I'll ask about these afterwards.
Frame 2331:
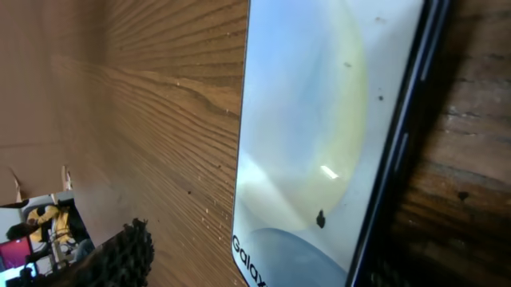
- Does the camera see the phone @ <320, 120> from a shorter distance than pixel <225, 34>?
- yes
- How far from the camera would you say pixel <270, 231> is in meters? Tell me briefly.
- The camera is 0.111 m from pixel <270, 231>.
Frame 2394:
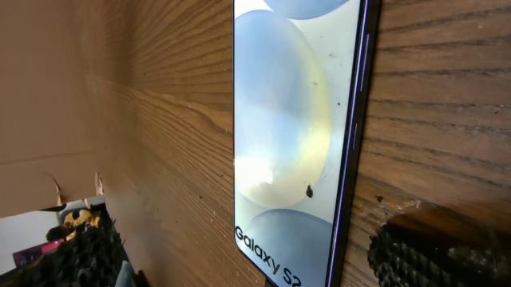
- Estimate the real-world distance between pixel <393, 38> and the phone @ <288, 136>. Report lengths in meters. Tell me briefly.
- I get 0.053 m.
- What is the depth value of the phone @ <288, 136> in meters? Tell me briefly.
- The camera is 0.115 m from the phone @ <288, 136>.
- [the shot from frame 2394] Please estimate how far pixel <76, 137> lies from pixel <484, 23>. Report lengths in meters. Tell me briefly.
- Looks like 0.890 m.
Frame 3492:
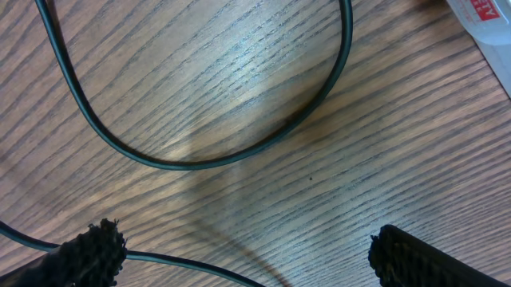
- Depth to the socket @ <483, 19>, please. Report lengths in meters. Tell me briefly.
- Looks like 0.087 m.
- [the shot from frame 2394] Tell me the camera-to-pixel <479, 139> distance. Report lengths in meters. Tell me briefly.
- About 0.070 m.
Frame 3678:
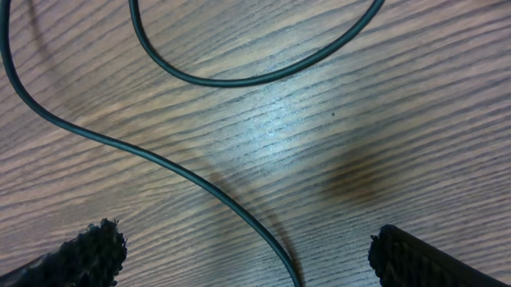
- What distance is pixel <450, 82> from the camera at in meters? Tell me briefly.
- 0.130 m.
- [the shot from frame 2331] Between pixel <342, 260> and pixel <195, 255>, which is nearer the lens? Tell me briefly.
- Pixel <342, 260> is closer to the camera.
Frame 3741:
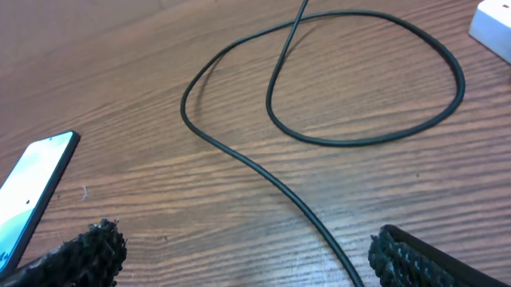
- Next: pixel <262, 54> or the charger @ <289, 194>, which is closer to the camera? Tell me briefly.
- The charger @ <289, 194> is in front.
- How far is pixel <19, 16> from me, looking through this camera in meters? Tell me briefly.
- That's 0.503 m.
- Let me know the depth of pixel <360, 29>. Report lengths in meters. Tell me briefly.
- Pixel <360, 29> sits about 0.275 m away.
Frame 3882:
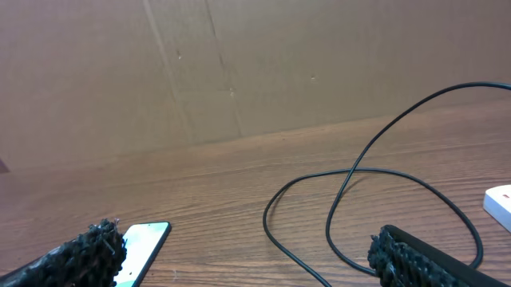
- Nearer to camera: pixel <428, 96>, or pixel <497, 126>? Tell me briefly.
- Pixel <497, 126>.
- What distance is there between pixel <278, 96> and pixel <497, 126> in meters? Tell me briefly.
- About 0.409 m apart.
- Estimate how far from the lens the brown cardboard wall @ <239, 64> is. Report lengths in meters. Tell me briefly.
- About 0.594 m from the camera.
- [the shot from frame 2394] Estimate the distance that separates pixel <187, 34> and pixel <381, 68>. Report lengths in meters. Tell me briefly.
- Roughly 0.150 m.
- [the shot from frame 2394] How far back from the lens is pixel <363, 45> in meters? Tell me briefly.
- 0.084 m or so.
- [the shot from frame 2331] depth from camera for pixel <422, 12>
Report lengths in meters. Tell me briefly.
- Looks like 0.063 m.
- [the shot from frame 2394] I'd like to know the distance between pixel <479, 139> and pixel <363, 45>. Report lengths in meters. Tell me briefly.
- Around 0.043 m, point to point.
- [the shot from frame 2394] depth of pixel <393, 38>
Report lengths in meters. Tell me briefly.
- About 0.082 m from the camera.
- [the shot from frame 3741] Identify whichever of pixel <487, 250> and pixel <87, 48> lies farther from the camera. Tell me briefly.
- Farther: pixel <87, 48>
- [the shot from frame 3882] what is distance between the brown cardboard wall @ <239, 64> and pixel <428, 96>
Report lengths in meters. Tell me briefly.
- It's about 0.419 m.
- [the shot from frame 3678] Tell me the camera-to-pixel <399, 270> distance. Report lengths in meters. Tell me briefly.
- I'd say 0.083 m.
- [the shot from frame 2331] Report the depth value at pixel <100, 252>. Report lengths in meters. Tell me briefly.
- I'd say 0.067 m.
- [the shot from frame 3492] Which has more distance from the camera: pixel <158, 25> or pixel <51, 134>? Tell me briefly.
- I'd go with pixel <51, 134>.
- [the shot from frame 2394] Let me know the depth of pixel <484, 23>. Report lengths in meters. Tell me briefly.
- 0.065 m.
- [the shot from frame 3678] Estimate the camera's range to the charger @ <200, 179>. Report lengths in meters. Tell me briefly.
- Depth: 0.139 m.
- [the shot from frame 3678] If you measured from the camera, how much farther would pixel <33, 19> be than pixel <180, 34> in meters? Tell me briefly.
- by 0.024 m
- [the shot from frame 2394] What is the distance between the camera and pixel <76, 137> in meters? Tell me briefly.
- Looks like 0.746 m.
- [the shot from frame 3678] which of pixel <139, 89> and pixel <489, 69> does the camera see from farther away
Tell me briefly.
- That's pixel <139, 89>.
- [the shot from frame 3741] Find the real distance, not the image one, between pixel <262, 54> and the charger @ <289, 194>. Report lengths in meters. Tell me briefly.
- Roughly 0.194 m.
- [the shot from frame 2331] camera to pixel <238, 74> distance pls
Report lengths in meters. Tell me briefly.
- It's roughly 0.127 m from the lens.
